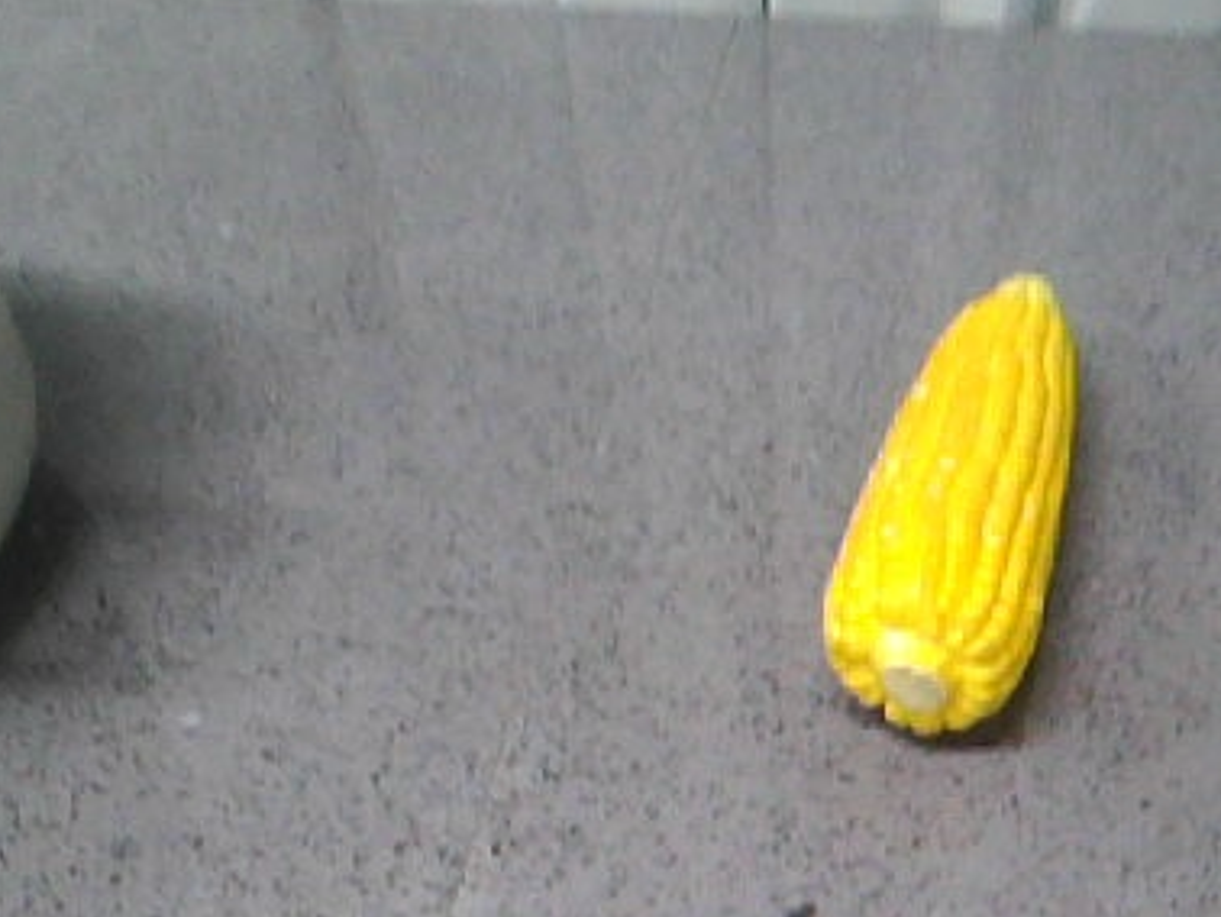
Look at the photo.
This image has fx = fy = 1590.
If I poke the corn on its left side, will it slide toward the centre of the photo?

No.

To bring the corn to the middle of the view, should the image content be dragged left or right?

Left.

